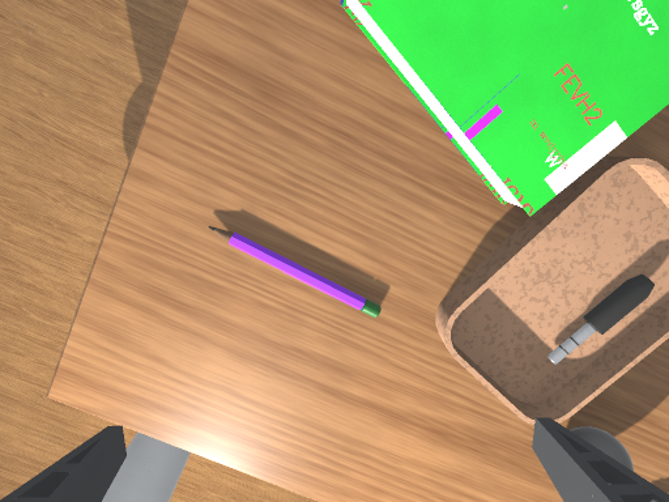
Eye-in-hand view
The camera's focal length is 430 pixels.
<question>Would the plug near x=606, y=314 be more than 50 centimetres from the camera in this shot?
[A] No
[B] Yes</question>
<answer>[A]</answer>
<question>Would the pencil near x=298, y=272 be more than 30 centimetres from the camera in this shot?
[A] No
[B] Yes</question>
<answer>[A]</answer>
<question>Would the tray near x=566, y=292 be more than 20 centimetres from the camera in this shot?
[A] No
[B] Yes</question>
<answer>[B]</answer>
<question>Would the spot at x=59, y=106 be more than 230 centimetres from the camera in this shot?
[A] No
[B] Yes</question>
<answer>[A]</answer>
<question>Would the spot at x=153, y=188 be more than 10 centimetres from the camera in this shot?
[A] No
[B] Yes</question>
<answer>[B]</answer>
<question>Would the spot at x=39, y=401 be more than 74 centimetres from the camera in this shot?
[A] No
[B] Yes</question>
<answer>[B]</answer>
